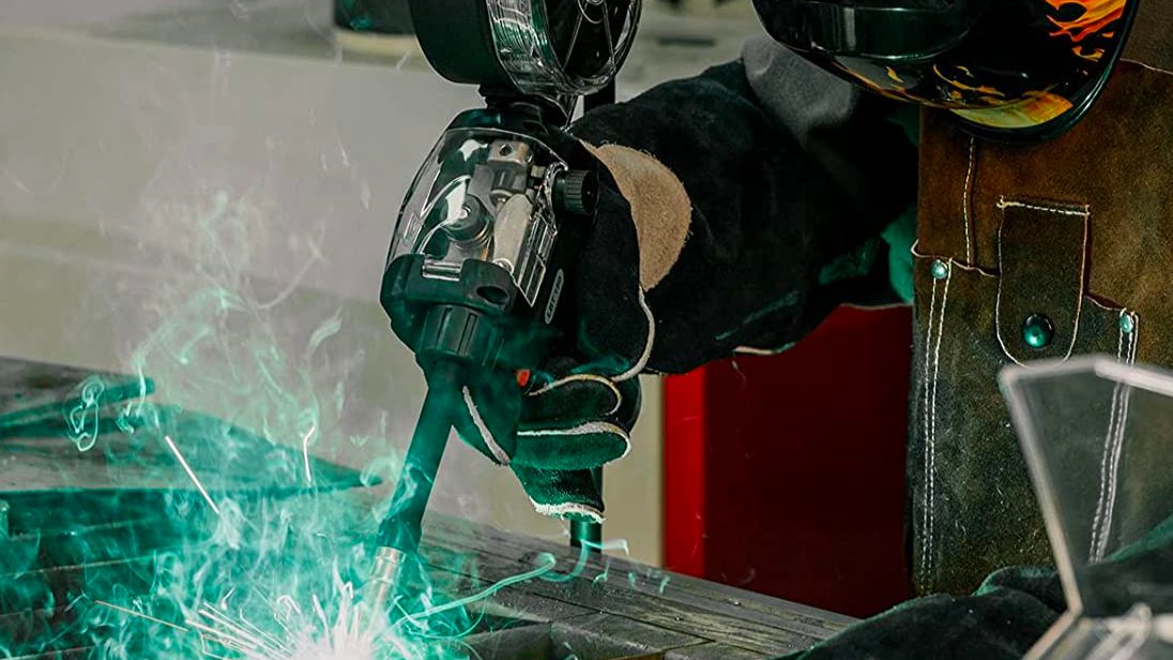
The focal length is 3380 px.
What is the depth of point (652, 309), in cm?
154.2
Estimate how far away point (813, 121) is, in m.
1.62
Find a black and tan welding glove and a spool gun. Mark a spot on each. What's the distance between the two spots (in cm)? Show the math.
Black and tan welding glove: at (602, 350), depth ≈ 150.0 cm
Spool gun: at (512, 155), depth ≈ 143.2 cm
Offset across the image ≈ 9.1 cm
Depth offset = 150.0 − 143.2 = 6.8 cm
Distance = √(offset across the image² + depth offset²) = √(9.1² + 6.8²) = 11.4 cm
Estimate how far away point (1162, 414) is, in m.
1.00
